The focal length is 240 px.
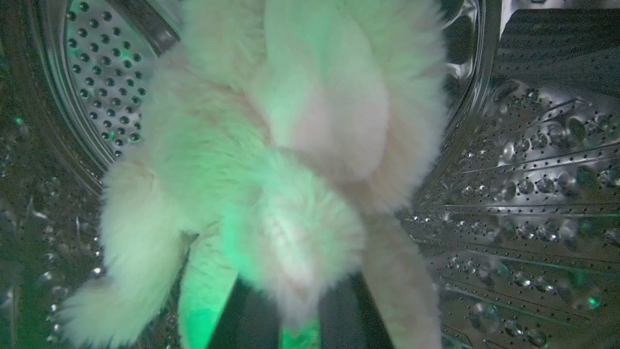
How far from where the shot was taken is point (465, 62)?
292 millimetres
